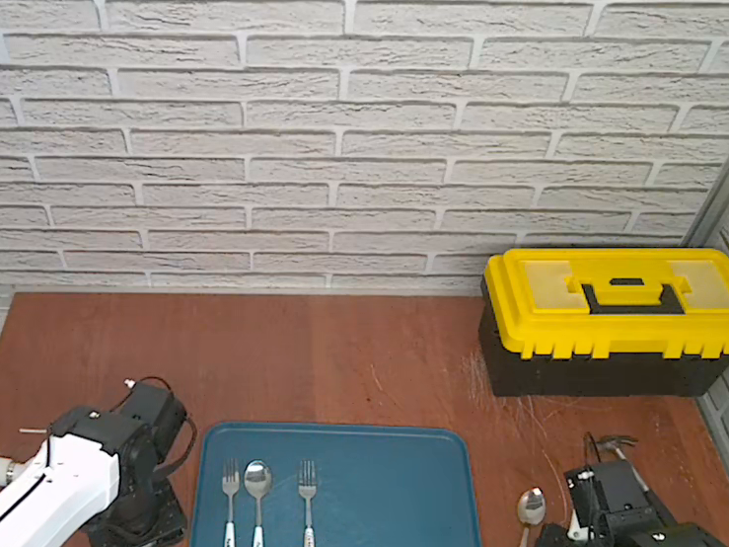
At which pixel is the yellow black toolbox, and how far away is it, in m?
(559, 321), 0.972 m
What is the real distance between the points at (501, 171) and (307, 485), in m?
0.557
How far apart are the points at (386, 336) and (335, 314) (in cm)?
9.5
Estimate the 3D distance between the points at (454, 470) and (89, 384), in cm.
56.7
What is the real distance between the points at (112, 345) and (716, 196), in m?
0.966
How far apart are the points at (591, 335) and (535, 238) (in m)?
0.270
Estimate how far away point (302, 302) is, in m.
1.230
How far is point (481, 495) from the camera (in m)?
0.987
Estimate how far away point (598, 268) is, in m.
1.030
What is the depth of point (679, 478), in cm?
101.6
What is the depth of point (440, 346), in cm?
116.6
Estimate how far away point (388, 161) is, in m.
1.067
